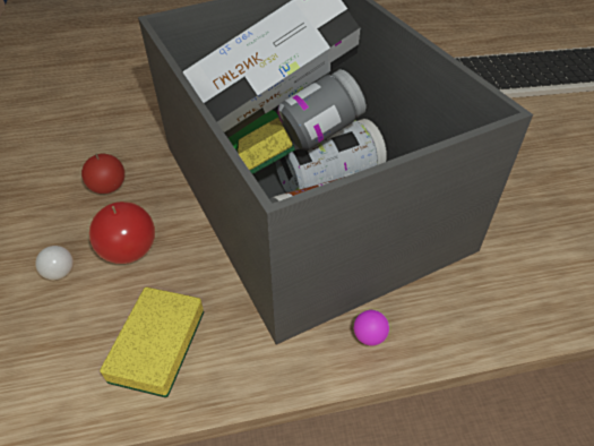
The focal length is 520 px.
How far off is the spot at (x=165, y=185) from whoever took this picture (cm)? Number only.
78.0

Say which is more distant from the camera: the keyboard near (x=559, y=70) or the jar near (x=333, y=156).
keyboard

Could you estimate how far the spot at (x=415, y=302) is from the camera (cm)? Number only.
63.8

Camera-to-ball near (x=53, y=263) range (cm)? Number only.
63.4

